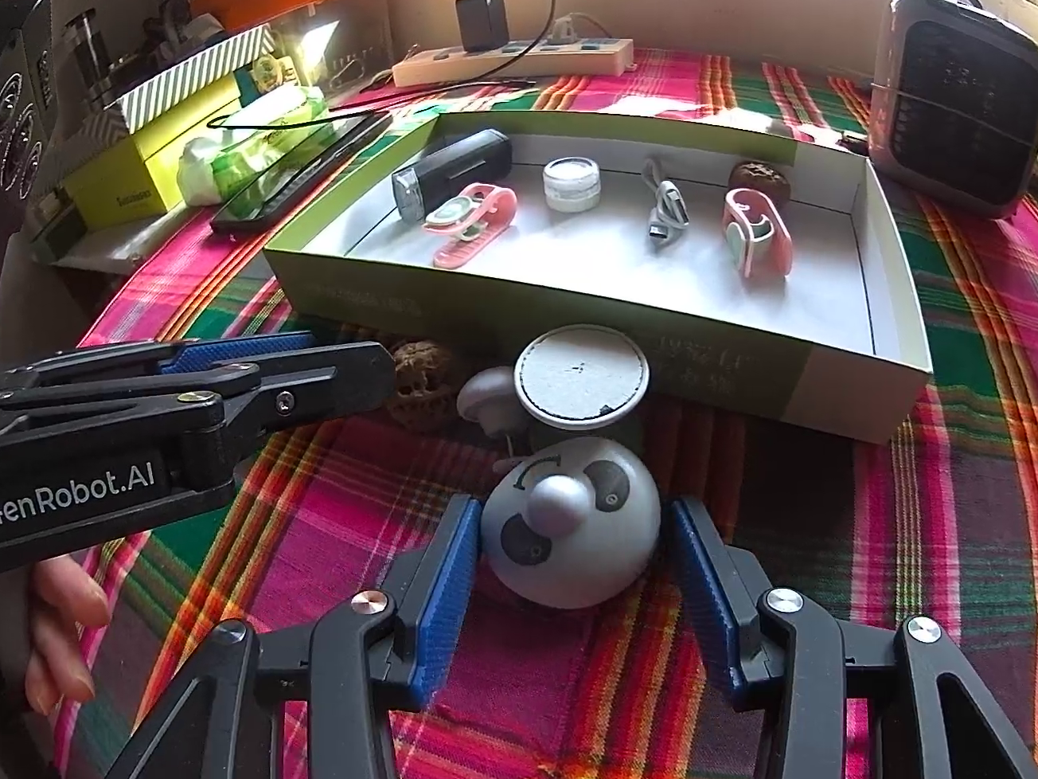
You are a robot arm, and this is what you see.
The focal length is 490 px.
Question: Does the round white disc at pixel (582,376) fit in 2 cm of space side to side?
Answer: No.

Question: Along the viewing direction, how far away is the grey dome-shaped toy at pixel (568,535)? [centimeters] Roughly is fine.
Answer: 11 cm.

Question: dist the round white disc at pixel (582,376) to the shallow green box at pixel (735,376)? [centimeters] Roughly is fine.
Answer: 4 cm.

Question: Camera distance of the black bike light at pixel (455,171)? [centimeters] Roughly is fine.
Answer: 22 cm.

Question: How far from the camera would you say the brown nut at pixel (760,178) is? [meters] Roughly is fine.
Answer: 0.20 m.

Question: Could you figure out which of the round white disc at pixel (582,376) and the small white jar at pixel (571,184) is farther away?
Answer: The small white jar.

